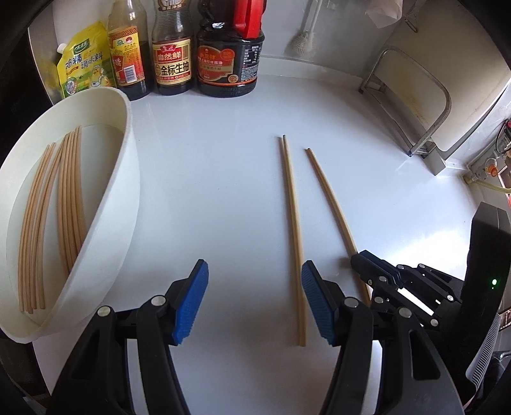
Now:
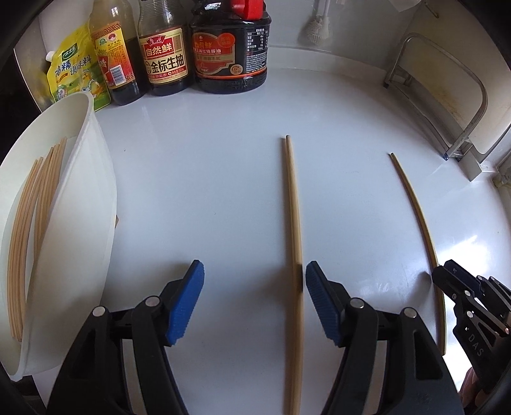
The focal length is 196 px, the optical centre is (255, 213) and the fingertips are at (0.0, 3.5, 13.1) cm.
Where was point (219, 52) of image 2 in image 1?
[221, 64]
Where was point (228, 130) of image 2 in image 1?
[225, 128]
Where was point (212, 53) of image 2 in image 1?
[215, 64]
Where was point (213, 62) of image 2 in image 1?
[214, 71]
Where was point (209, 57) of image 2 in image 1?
[212, 67]
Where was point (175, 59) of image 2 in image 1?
[182, 65]
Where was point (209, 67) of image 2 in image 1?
[211, 75]
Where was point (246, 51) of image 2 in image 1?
[242, 64]
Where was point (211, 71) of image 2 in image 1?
[212, 78]
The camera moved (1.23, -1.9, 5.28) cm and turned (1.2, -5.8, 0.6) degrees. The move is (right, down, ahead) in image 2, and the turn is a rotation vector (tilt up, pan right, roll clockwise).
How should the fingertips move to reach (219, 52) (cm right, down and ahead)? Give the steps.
Match in image 1: (221, 64)
Lens distortion: noticeable, but triangulation still works here
Without the rotation = (221, 64) rotated by (-1.2, 5.8, -0.6) degrees = (240, 72)
Disparity in x = 240 − 219 = 21 px
Pixels from centre = 240 − 255 = -15 px
Depth = (focal length × move right − pixels from centre × move ahead) ÷ disparity = (196 × 1.23 − (-15) × 5.28) ÷ 21 = (241.08 − (-79.2)) ÷ 21 = 320.28 ÷ 21 = 15.3 cm
Right of the camera ≈ -3.8 cm
Down from the camera ≈ -17.2 cm
From the fingertips = (right, down, depth) − fingertips = (-3.8, -17.2, 15.3) − (0.0, 3.5, 13.1) = (-3.8, -20.7, 2.2) cm
Would the fingertips close on that exact spot? no
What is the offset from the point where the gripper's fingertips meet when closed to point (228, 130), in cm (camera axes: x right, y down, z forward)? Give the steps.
Match in image 1: (225, 128)
Lens distortion: small
Without the rotation = (225, 128) rotated by (-1.2, 5.8, -0.6) degrees = (244, 134)
Disparity in x = 244 − 228 = 16 px
Pixels from centre = 244 − 255 = -11 px
Depth = (focal length × move right − pixels from centre × move ahead) ÷ disparity = (196 × 1.23 − (-11) × 5.28) ÷ 16 = (241.08 − (-58.08)) ÷ 16 = 299.16 ÷ 16 = 18.7 cm
Right of the camera ≈ -2.8 cm
Down from the camera ≈ -8.6 cm
From the fingertips = (right, down, depth) − fingertips = (-2.8, -8.6, 18.7) − (0.0, 3.5, 13.1) = (-2.8, -12.1, 5.6) cm
Would the fingertips close on that exact spot? no
